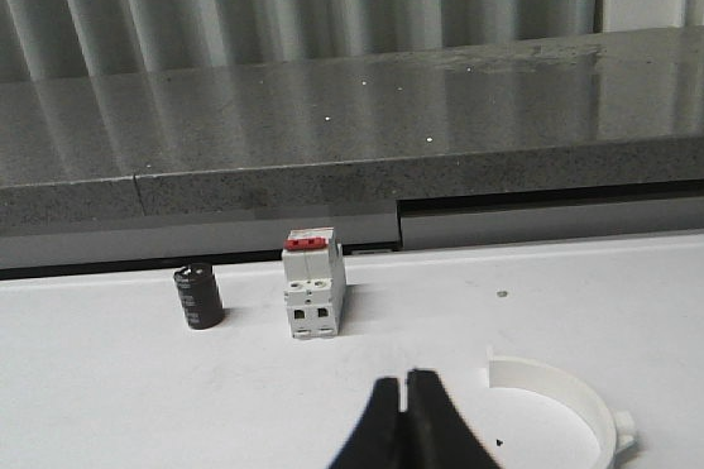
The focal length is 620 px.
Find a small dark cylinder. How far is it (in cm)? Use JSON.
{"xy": [197, 296], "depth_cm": 48.6}
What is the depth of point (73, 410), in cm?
42.3
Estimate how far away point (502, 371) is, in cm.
40.0
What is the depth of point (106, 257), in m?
0.602
